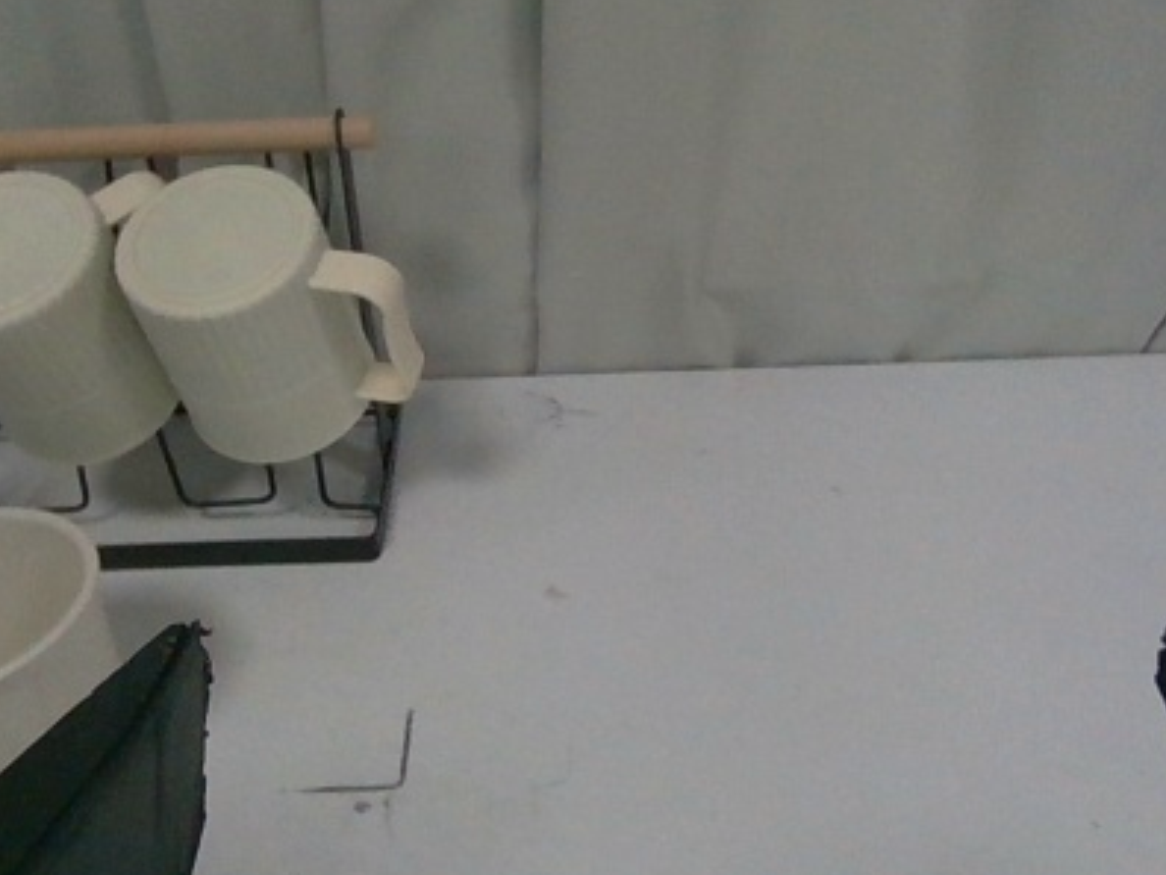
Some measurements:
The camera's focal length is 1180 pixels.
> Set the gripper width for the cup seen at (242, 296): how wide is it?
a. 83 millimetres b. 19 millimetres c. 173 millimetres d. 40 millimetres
a. 83 millimetres
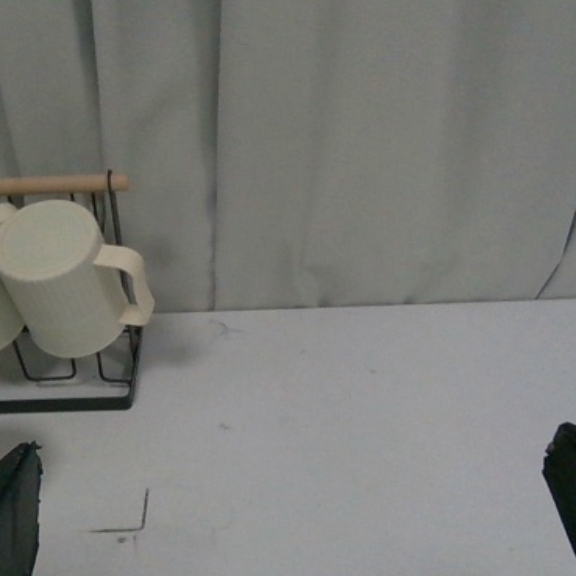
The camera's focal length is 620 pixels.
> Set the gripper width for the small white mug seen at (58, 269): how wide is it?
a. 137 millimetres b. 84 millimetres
b. 84 millimetres
